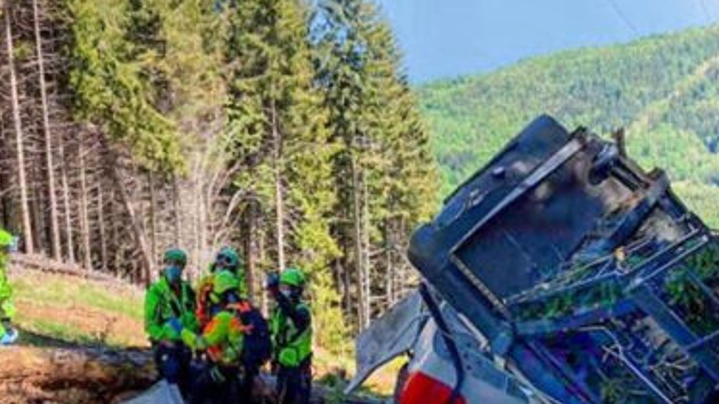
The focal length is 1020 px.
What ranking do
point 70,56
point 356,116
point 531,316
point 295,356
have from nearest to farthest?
point 531,316 → point 295,356 → point 70,56 → point 356,116

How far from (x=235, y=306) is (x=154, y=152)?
26878mm

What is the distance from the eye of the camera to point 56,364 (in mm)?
9985

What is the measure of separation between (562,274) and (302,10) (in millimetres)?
36105

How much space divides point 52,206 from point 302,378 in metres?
28.6

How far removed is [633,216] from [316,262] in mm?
34404

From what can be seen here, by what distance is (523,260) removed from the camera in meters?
8.99

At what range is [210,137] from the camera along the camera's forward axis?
3879 centimetres

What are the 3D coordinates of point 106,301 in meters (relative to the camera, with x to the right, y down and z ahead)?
(-5.86, 2.30, 23.62)

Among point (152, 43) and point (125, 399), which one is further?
point (152, 43)

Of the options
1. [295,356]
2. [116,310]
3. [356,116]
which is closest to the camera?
[295,356]

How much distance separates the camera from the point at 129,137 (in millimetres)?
35692

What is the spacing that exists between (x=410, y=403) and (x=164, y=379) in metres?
2.52

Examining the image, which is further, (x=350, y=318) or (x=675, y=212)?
(x=350, y=318)

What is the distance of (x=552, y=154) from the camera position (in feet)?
31.4

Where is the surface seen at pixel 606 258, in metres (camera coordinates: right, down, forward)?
(1.91, 0.44, 7.82)

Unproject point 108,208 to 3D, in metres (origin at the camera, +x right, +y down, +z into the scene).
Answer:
(-11.91, 0.34, 48.60)

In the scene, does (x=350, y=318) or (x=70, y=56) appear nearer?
(x=70, y=56)

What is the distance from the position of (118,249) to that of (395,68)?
51.6ft

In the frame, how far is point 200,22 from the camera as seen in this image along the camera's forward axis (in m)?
38.5

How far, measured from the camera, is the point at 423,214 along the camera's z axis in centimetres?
5331

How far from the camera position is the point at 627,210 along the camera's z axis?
8.91 m

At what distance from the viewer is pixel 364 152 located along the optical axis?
4613cm
